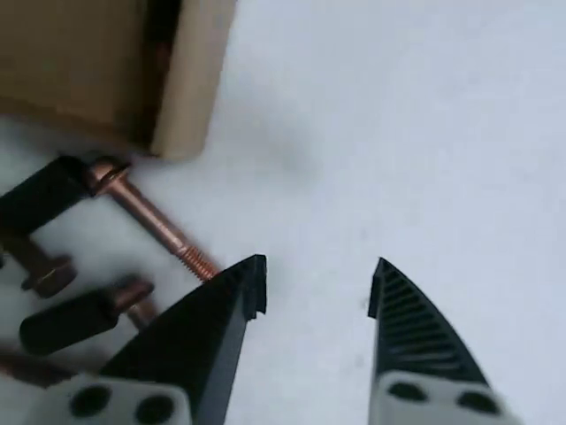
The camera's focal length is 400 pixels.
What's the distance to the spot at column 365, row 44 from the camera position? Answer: It's 15.8 cm away.
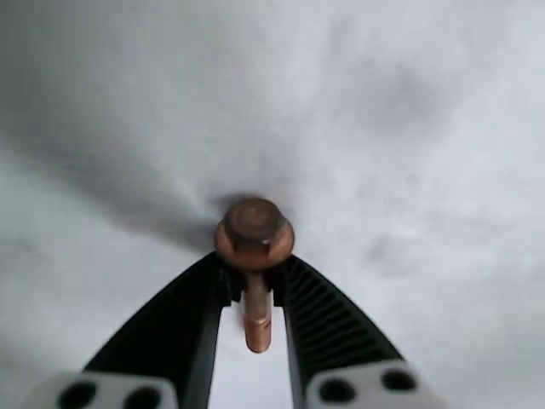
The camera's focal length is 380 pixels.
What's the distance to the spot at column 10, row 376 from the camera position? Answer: It's 20.9 cm away.
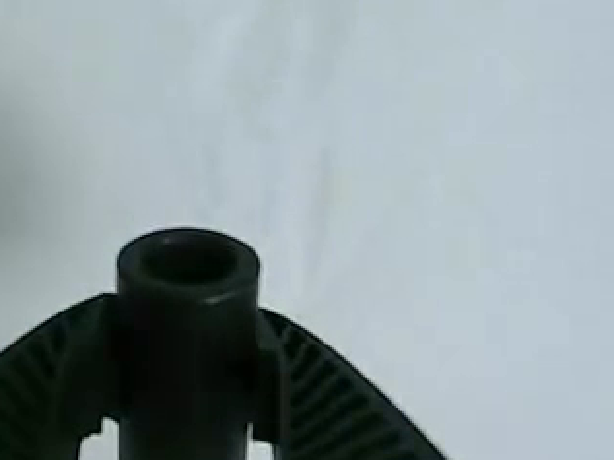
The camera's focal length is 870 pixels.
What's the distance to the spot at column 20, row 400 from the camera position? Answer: It's 10.5 cm away.
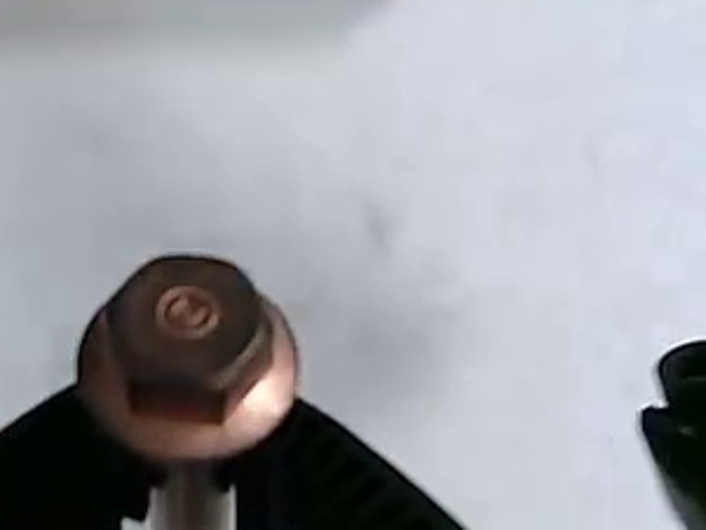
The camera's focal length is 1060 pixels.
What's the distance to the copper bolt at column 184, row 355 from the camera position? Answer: It's 10.9 cm away.
